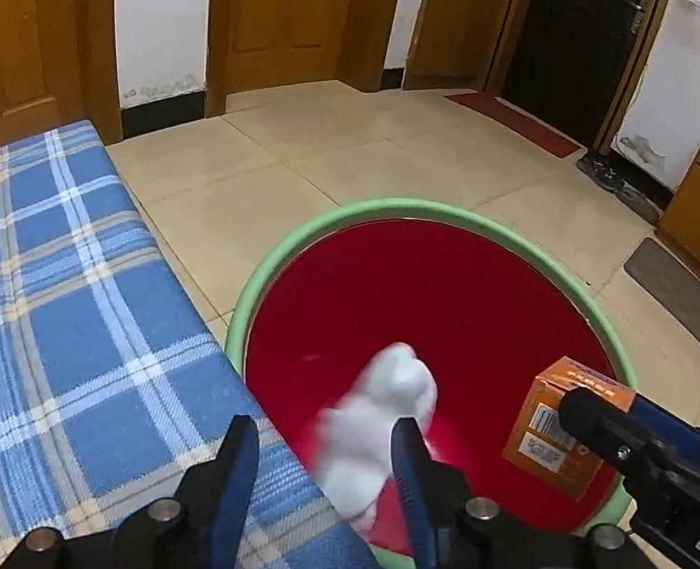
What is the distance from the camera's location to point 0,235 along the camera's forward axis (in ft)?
0.64

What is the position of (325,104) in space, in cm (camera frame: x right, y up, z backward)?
(-10.7, 82.5, -185.5)

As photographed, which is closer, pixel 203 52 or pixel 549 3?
pixel 203 52

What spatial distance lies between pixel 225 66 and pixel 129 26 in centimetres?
44.9

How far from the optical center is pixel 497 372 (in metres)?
0.34

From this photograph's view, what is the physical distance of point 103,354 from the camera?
15.8 cm

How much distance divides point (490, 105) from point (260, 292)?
2575 mm

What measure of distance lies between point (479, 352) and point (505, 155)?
171.4 centimetres

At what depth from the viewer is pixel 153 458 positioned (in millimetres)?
133

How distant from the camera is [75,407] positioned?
139 mm

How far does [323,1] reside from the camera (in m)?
1.77

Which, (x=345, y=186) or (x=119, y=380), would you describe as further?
(x=345, y=186)

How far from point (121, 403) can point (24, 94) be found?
1.68 metres

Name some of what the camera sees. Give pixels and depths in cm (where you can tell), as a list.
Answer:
- blurred white tissue wad (378, 422)
- red basin (406, 303): 34.2 cm

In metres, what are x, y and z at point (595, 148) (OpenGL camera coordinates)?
(1.435, 0.818, -2.143)

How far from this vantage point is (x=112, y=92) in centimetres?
123.8

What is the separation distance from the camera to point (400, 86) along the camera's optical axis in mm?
2227

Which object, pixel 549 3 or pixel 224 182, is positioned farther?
pixel 549 3
